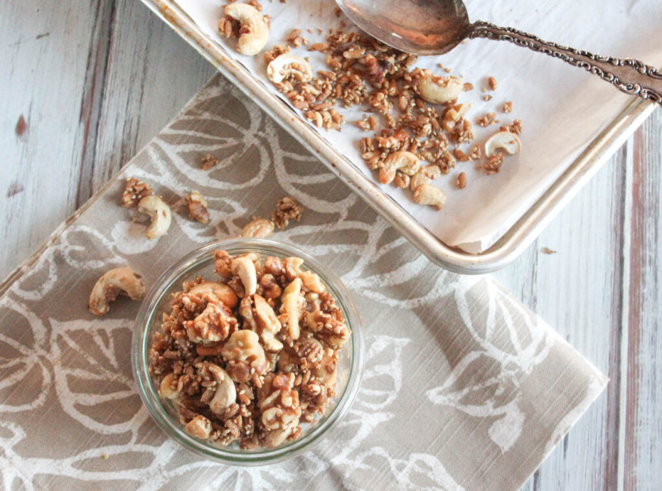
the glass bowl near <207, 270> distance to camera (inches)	18.1
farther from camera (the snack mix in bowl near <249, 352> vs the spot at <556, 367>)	spot at <556, 367>
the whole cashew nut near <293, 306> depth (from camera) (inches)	16.7
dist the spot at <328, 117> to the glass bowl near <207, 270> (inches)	3.6
